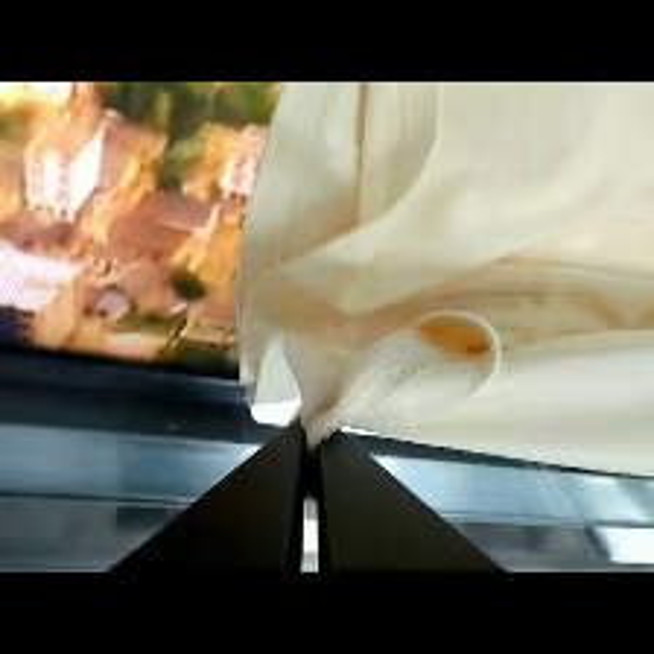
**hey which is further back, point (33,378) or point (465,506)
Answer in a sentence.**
I think point (465,506).

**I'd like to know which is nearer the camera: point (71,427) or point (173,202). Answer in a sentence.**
Point (173,202) is closest.

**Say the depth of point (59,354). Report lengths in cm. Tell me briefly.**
29.4 cm, roughly.

